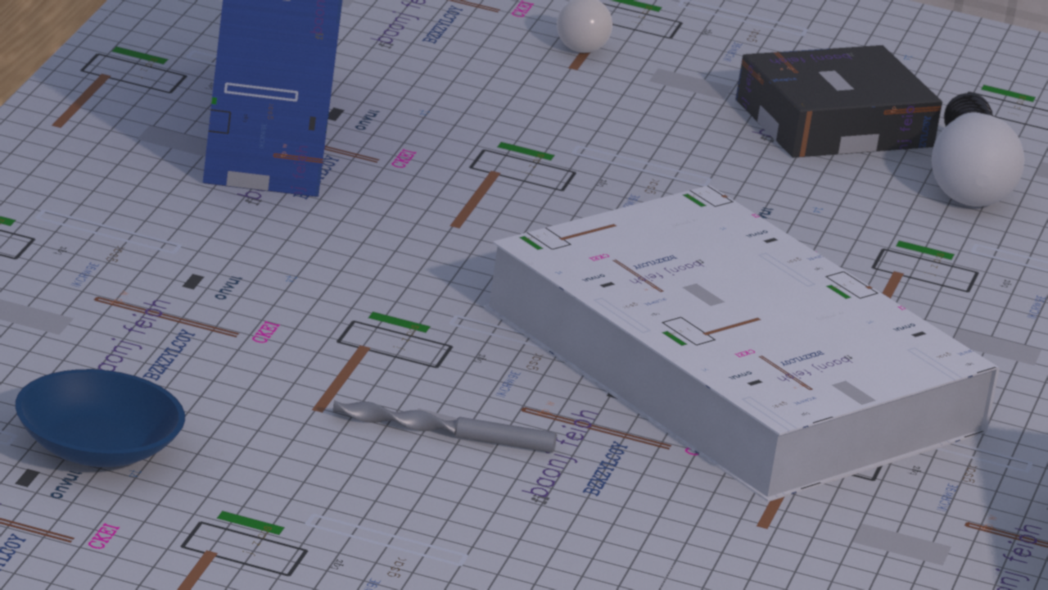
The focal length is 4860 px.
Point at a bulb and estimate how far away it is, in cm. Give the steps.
Position in the image: (976, 153)
Endpoints: (964, 204), (992, 112)
Size in pixels = √((992 - 964)² + (204 - 112)²) = 96 px
Physical size ≈ 4.9 cm
Depth = focal length × physical size / size in pixels = 4860 × 4.9 / 96 = 248.1 cm
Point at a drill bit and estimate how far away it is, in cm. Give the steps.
Position in the image: (453, 426)
Endpoints: (333, 406), (555, 442)
Size in pixels = √((555 - 333)² + (442 - 406)²) = 225 px
Physical size ≈ 10.2 cm
Depth = focal length × physical size / size in pixels = 4860 × 10.2 / 225 = 220.3 cm
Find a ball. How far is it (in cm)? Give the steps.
Position in the image: (584, 24)
Endpoints: (557, 26), (612, 26)
Size in pixels = 612 - 557 = 55 px
Physical size ≈ 2.9 cm
Depth = focal length × physical size / size in pixels = 4860 × 2.9 / 55 = 256.3 cm
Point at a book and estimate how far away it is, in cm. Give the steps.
Position in the image: (741, 341)
Endpoints: (552, 226), (915, 454)
Size in pixels = √((915 - 552)² + (454 - 226)²) = 429 px
Physical size ≈ 21.5 cm
Depth = focal length × physical size / size in pixels = 4860 × 21.5 / 429 = 243.6 cm
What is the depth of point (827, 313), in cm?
229.6
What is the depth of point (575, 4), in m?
2.596
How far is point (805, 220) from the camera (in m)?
2.463
